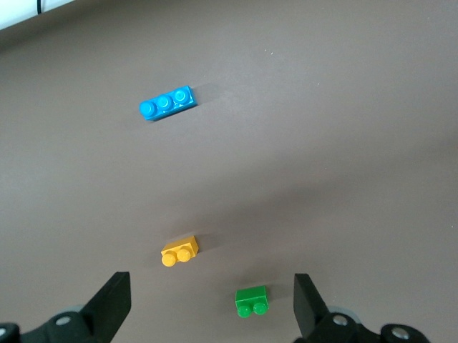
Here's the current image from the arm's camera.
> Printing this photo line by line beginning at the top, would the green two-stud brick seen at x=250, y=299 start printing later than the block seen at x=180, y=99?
yes
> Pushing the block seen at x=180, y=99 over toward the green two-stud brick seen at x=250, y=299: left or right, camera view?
right
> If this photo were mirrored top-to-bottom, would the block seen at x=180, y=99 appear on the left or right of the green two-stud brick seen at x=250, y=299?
left
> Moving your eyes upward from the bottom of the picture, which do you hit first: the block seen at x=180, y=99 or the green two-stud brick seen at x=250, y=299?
the green two-stud brick
